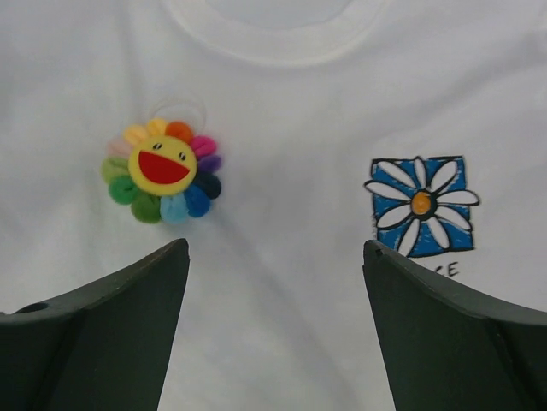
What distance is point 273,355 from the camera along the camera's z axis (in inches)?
7.87

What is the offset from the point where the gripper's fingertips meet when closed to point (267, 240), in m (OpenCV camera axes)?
(-0.005, 0.004, 0.064)

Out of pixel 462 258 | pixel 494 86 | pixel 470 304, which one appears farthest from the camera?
pixel 494 86

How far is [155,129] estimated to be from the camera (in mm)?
207

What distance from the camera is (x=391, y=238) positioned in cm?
22.2

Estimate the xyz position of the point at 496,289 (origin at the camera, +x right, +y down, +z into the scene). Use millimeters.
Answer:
(147, 55, 222)

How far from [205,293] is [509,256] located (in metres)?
0.206

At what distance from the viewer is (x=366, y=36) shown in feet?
0.825

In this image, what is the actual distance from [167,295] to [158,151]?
10.6cm

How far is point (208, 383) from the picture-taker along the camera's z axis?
0.634 ft

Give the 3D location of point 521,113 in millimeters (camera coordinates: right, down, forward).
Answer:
(184, -71, 248)

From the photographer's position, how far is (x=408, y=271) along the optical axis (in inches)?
3.99

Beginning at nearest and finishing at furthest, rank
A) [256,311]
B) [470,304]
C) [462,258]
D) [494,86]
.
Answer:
[470,304], [256,311], [462,258], [494,86]

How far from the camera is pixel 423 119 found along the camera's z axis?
0.791 feet

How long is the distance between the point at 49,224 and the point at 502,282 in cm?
29.4

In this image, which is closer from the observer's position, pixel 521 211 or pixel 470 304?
pixel 470 304

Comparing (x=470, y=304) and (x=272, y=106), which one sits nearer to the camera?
(x=470, y=304)

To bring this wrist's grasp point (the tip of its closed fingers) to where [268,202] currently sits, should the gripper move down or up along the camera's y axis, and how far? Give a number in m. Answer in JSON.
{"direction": "up", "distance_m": 0.020}

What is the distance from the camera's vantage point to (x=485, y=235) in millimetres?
229

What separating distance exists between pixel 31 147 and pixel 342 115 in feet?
0.670

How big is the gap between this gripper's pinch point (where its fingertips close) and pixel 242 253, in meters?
0.065

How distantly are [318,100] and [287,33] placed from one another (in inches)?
2.25

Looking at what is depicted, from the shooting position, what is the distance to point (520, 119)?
0.247m

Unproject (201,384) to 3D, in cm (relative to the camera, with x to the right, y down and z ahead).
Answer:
(-4.4, 10.2, 19.3)

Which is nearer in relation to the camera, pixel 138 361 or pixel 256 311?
pixel 138 361

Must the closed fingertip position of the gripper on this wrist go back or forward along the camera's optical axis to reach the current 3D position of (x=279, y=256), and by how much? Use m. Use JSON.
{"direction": "forward", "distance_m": 0.063}
